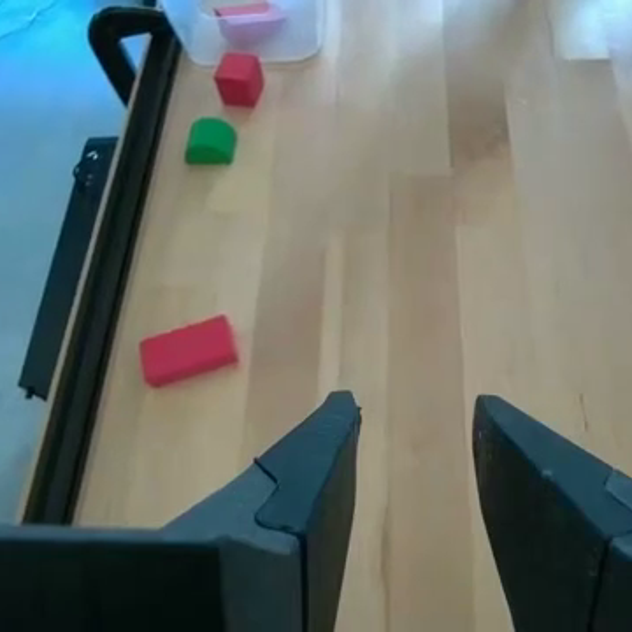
Input: check: width of the red block seen at (x=186, y=351) < 20 millimetres?
Output: no
Input: I'd like to know the width of the green block seen at (x=209, y=150).
Output: 37 millimetres
Input: In this picture, how far from the camera is the red block seen at (x=186, y=351)?
Output: 375 millimetres
